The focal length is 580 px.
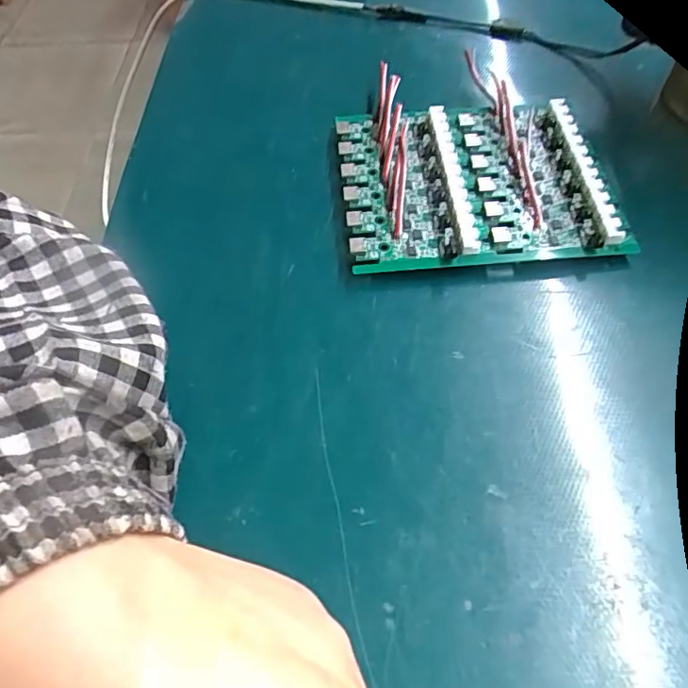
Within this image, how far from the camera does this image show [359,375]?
0.765ft

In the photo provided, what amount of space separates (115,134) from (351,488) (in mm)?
387

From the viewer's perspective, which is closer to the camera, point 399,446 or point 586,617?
point 586,617

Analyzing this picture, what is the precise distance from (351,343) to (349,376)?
0.60 inches

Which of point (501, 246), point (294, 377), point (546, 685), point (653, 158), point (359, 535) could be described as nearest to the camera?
point (546, 685)

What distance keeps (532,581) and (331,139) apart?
0.224m

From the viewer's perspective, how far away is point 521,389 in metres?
0.229

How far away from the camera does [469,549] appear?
0.197 m

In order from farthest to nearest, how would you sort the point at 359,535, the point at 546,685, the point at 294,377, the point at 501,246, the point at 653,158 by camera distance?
1. the point at 653,158
2. the point at 501,246
3. the point at 294,377
4. the point at 359,535
5. the point at 546,685

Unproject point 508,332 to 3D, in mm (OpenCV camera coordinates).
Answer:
(69, -5, 244)

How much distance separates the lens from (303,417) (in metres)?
0.224

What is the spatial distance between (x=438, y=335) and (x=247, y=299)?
0.085m

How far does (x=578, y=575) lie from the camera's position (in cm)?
19.2

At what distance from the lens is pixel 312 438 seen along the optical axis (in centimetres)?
22.0

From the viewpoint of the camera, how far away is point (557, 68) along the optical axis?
33.4 cm

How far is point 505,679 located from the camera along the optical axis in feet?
0.579

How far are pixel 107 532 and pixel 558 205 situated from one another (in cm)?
22.8

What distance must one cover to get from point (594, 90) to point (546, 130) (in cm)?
6.6

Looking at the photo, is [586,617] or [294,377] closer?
[586,617]

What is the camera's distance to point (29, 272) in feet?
0.709

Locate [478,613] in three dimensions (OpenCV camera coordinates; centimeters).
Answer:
(4.3, 8.6, 18.6)

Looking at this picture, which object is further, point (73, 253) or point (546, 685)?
point (73, 253)

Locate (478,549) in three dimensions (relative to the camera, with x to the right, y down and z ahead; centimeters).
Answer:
(4.5, 7.0, 19.7)
